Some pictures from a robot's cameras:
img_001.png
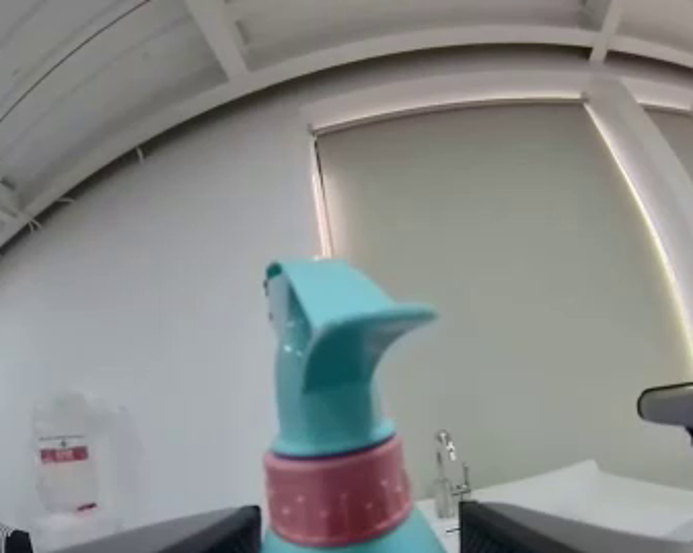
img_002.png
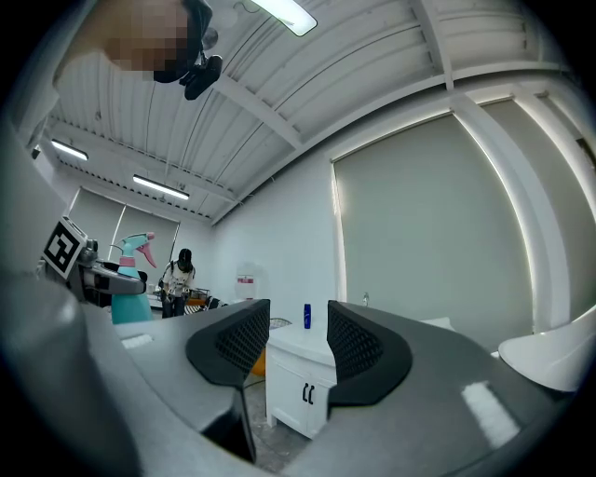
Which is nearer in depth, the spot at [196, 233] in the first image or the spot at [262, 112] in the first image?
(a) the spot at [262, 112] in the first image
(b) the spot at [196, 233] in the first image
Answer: b
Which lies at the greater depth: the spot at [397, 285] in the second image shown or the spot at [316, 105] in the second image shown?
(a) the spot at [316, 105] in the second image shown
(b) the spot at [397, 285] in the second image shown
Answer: a
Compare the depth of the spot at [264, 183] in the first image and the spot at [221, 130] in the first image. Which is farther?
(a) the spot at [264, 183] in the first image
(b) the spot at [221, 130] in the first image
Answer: b
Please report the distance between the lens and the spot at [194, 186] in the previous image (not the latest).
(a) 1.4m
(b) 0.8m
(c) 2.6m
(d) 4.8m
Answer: a
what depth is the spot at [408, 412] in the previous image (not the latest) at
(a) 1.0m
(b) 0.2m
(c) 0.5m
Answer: a
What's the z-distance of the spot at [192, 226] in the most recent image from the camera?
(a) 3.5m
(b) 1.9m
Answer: a
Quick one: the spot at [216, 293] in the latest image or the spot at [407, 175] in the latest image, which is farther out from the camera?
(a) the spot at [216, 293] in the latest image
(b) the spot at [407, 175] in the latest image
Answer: a
